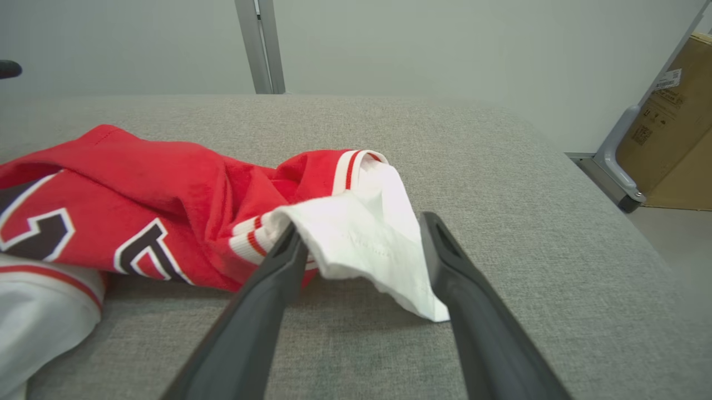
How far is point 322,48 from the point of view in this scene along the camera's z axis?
1.842ft

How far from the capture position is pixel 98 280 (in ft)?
0.445

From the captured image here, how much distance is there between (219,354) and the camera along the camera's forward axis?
5.8 cm

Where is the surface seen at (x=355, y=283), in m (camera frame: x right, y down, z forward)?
(-0.001, 0.051, 0.164)

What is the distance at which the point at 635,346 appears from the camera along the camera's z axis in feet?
0.485

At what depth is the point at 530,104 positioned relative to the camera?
68.5cm

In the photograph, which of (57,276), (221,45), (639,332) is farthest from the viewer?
(221,45)

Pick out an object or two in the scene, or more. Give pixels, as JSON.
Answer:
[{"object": "sleeve", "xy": [384, 261]}]

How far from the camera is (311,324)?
5.75 inches

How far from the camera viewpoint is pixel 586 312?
160 millimetres

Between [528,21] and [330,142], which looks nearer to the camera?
[330,142]

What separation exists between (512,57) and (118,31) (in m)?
0.817

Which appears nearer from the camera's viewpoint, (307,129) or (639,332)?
(639,332)

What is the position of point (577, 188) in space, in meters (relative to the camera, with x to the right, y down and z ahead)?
(0.205, -0.010, 0.249)

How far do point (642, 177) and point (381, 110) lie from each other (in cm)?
87.6

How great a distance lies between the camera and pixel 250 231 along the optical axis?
4.74 inches

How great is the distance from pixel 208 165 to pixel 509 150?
27.6 cm

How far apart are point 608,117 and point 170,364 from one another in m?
1.038
